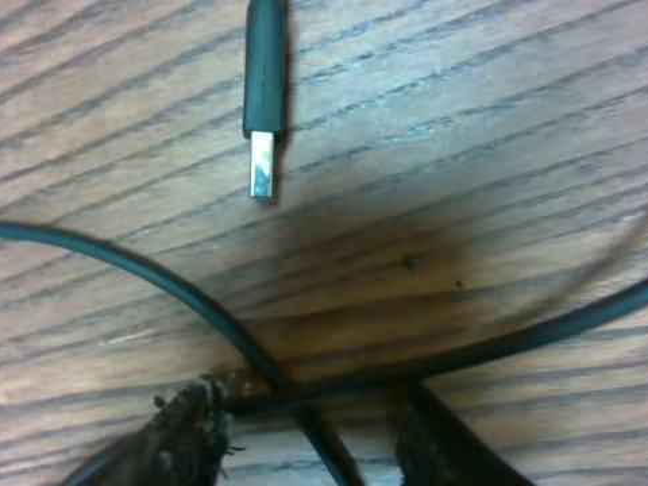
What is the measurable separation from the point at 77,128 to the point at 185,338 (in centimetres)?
5.6

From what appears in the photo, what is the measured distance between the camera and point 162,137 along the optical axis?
10.1 cm

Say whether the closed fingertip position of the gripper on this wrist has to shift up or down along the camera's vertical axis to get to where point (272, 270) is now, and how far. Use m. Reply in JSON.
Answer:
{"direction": "up", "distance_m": 0.028}

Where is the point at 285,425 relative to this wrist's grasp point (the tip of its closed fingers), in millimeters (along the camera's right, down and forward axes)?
(-7, 9, 8)

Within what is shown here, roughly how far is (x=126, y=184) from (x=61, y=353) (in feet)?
0.149

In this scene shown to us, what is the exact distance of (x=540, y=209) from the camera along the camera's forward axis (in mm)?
94

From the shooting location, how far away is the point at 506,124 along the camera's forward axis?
0.093 metres

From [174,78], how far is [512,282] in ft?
0.290

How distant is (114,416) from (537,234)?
108 millimetres

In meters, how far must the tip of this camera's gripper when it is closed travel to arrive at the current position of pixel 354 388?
0.010

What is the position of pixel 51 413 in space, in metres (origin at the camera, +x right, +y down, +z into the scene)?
(-0.068, 0.043, 0.108)

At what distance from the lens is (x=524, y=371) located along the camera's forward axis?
9.7 cm

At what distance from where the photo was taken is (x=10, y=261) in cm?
10.7

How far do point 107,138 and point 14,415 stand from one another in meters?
0.074

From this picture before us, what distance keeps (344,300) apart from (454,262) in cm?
2.5

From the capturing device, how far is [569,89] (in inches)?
3.60

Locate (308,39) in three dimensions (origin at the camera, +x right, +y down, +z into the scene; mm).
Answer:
(-3, -45, 96)

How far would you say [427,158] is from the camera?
0.313 feet

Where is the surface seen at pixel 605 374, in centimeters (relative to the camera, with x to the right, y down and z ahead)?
(6.1, 2.8, 9.5)

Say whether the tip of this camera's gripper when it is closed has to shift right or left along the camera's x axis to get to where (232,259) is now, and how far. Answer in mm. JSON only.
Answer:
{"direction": "left", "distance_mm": 19}

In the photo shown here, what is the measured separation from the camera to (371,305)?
0.099 m

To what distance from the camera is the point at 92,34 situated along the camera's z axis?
101mm
